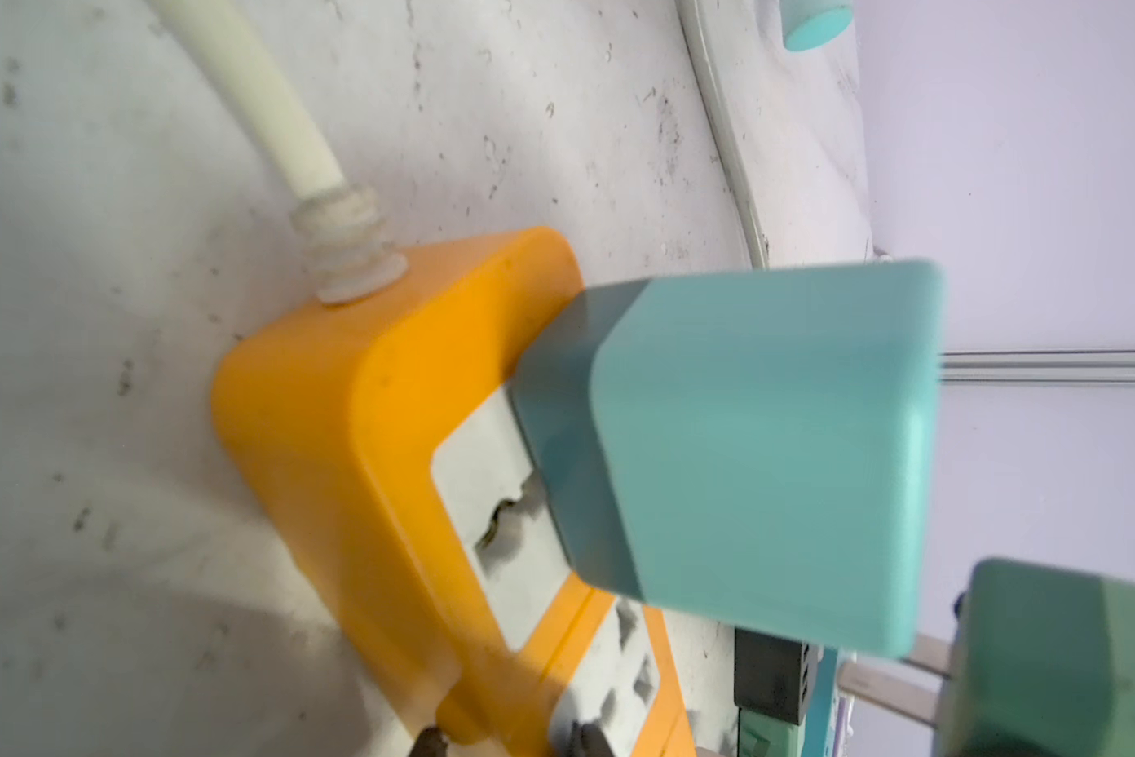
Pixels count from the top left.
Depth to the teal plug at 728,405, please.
~5.6 cm
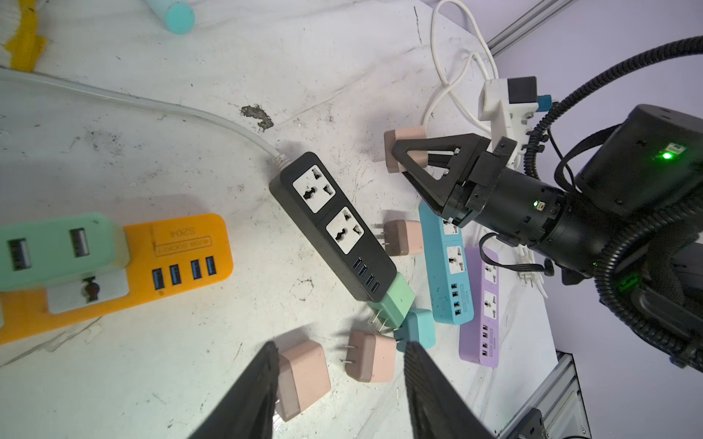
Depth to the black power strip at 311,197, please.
~23.9 cm
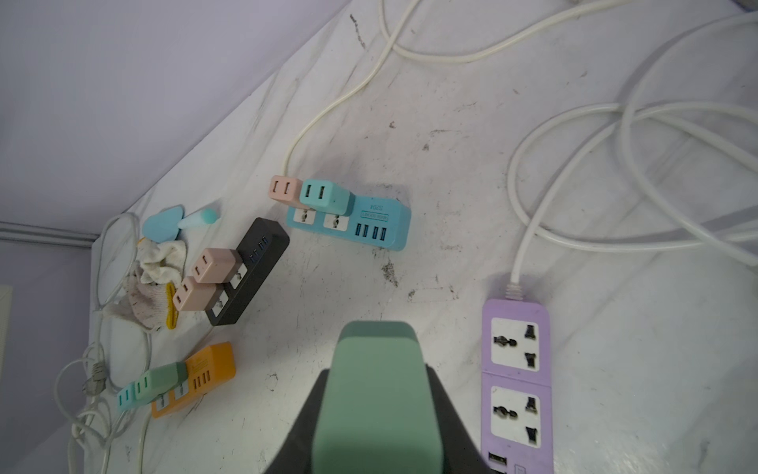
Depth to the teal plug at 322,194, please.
~27.5 cm
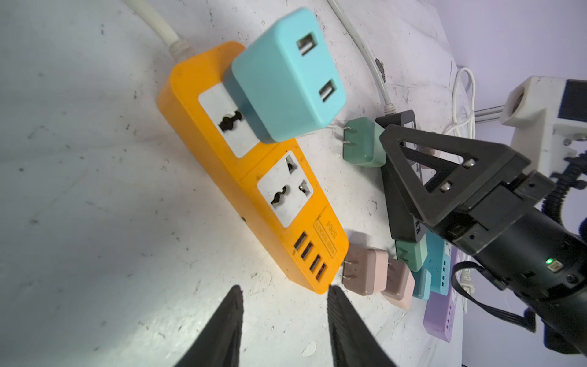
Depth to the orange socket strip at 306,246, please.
~14.6 cm
